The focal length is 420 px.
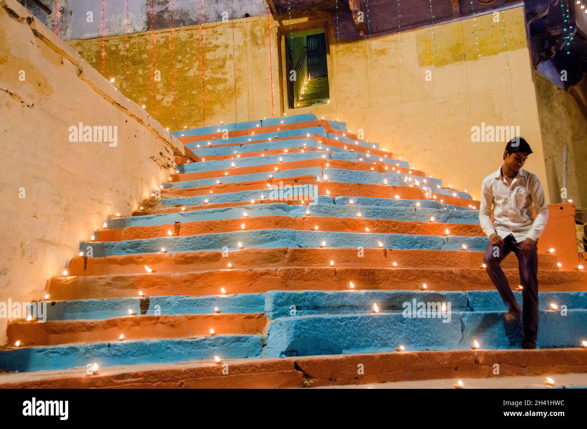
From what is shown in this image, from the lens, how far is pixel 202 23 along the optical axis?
11.2 meters

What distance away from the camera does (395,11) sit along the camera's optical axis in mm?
10266

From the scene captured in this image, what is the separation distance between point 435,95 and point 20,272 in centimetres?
871

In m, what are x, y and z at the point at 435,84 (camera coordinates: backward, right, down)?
(-9.69, 3.24, -2.97)

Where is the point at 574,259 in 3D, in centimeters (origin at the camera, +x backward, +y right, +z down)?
(-536, 355, 57)

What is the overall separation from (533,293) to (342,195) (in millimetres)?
2831

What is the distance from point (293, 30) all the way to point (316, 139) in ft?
15.5

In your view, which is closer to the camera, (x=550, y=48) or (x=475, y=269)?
(x=475, y=269)

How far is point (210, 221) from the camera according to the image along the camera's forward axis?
5102mm

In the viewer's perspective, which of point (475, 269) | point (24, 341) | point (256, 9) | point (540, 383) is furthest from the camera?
point (256, 9)

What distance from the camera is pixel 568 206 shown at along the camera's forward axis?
5422 mm

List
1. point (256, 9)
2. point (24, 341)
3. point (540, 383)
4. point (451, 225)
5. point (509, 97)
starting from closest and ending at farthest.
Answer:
point (540, 383), point (24, 341), point (451, 225), point (509, 97), point (256, 9)

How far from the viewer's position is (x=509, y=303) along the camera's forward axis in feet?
11.8

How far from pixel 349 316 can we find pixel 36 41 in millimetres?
4431

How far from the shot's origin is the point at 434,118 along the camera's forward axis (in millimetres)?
9594

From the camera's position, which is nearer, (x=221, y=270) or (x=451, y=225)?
(x=221, y=270)

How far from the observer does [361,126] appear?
10180mm

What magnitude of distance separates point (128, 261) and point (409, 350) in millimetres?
3034

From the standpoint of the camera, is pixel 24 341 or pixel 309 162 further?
pixel 309 162

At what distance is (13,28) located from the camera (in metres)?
4.33

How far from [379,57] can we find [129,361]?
29.9 ft

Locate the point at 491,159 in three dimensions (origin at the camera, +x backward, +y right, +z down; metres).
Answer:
(-9.02, 4.21, -1.16)

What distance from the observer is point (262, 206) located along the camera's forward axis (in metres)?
5.05
